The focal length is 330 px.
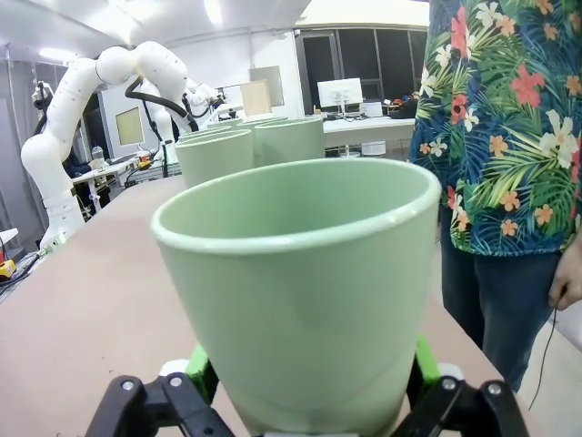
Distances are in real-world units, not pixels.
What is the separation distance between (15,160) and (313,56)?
4.56m

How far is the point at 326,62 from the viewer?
4924 mm

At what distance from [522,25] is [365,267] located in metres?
0.42

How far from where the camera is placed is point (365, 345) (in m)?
0.07

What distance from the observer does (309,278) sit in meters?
0.06

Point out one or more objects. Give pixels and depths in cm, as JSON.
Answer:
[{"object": "cup", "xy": [300, 274], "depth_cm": 6.0}]

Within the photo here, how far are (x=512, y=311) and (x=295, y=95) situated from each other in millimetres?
5144

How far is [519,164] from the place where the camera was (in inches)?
13.34

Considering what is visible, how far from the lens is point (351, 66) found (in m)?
4.94

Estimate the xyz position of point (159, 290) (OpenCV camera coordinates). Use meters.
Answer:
(-0.153, 0.075, 0.381)

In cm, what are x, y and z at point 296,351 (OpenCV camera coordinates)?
(0.2, 2.7, 7.0)

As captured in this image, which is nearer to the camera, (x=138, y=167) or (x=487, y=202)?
(x=487, y=202)

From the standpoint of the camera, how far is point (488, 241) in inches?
15.72

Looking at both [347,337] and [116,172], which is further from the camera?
[116,172]

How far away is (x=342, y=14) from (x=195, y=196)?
18.815 ft

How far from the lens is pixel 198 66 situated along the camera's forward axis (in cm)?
472.1

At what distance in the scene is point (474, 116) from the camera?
14.93 inches

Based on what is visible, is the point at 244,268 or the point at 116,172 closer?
the point at 244,268
